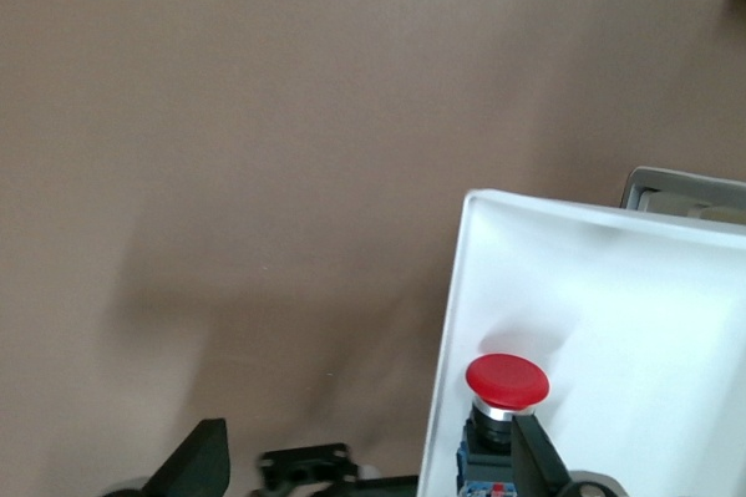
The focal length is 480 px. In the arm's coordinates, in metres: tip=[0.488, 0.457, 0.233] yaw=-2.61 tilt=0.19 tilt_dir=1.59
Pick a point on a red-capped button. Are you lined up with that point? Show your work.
Red-capped button: at (511, 384)
Spot straight below the gripper: (412, 243)
Error right in the picture ≈ 0.053 m
Error up in the picture ≈ -0.010 m
Picture right, in the arm's axes = (cos(yaw), sin(yaw)) = (cos(-2.61), sin(-2.61)) = (-0.862, -0.507)
Picture up, in the arm's axes = (-sin(yaw), cos(yaw)) = (0.507, -0.862)
Move = error right * picture right + error up * picture up = 0.053 * (-0.862, -0.507) + (-0.010) * (0.507, -0.862) = (-0.051, -0.018) m
Target = tip + move = (0.488, 0.457) + (-0.051, -0.018) = (0.437, 0.439) m
Distance to move = sqrt((-0.051)^2 + (-0.018)^2) = 0.054 m
Lined up (within 0.02 m)? 0.054 >= 0.02, so no
